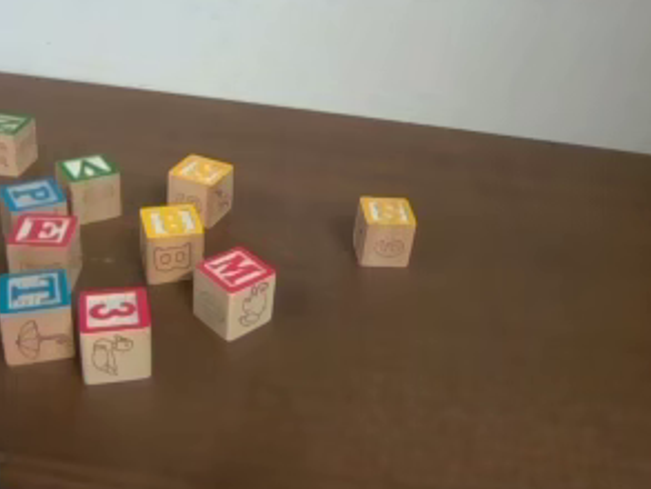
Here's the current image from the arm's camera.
### Checking: how far is the spot at pixel [12, 38] from my camera right now?
The depth is 59.5 cm.

### So is the spot at pixel [609, 476] further from the camera than 41 cm, would you say? Reply YES or NO.
NO

### I'm trying to tell which is farther from the camera, the spot at pixel [183, 43] or the spot at pixel [581, 270].
The spot at pixel [183, 43] is more distant.

